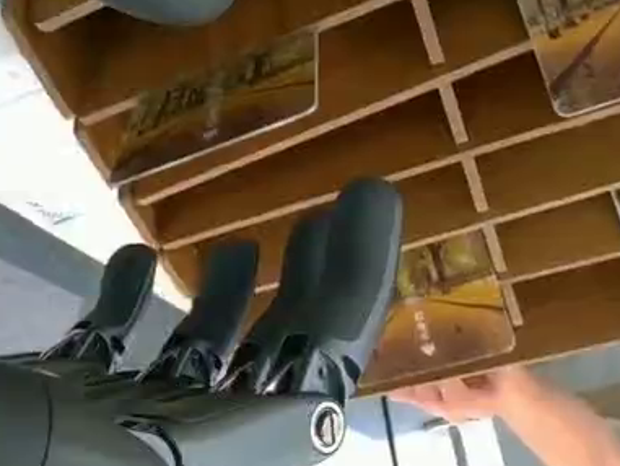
Prompt: Give me the depth of the spot at pixel x=615, y=155. Report lengths in inches.
Response: 8.1 in

Prompt: Give me the depth of the spot at pixel x=583, y=184. Report lengths in inches.
Response: 8.1 in

Prompt: Give me the depth of the spot at pixel x=347, y=176. Report lengths in inches.
Response: 8.1 in

Prompt: Give me the depth of the spot at pixel x=194, y=51. Report lengths in inches.
Response: 7.4 in

Prompt: Give me the depth of the spot at pixel x=511, y=285. Report lengths in inches.
Response: 10.0 in

